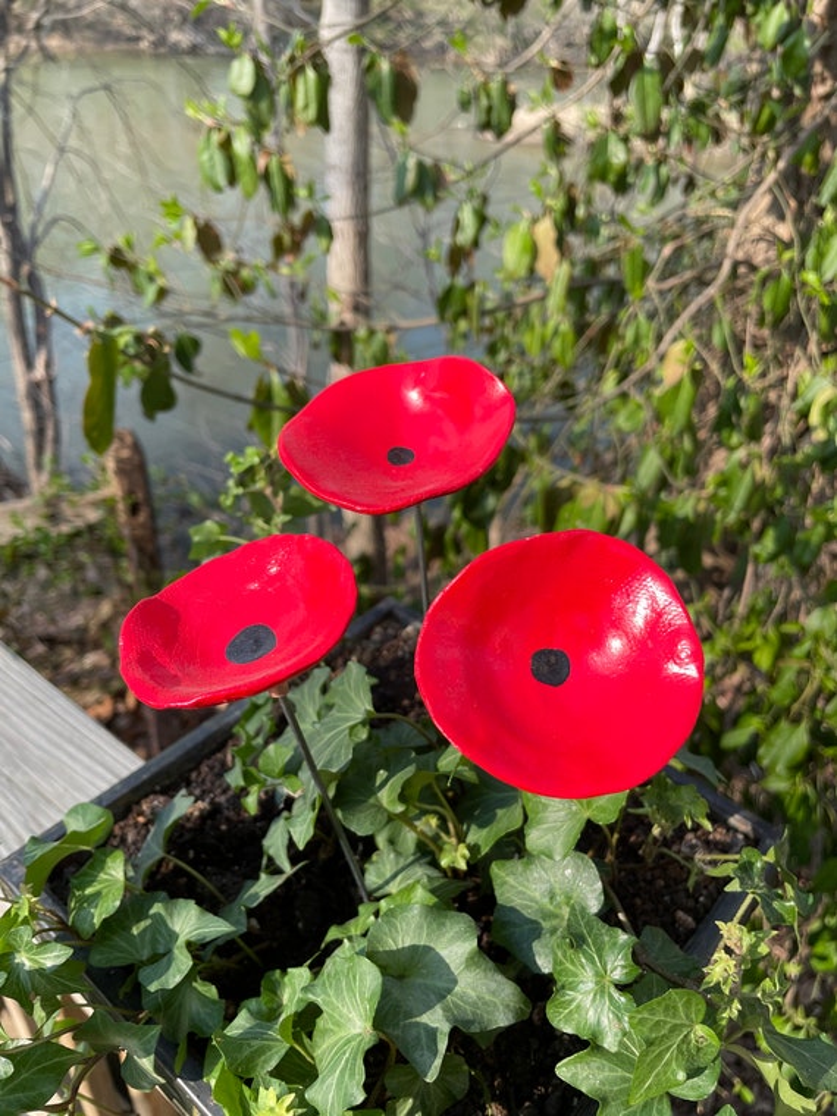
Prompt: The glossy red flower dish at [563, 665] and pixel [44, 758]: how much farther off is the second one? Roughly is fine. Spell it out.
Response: six inches

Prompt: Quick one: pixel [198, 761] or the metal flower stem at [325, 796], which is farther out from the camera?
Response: pixel [198, 761]

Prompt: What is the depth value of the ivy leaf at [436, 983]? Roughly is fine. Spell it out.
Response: sixteen inches

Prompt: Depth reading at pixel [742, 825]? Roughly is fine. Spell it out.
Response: twenty-one inches

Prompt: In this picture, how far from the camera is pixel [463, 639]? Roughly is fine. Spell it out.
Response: fifteen inches

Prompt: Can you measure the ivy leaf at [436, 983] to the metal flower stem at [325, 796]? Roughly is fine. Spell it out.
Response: three inches

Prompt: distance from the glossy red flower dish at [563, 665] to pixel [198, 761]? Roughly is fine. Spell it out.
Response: ten inches

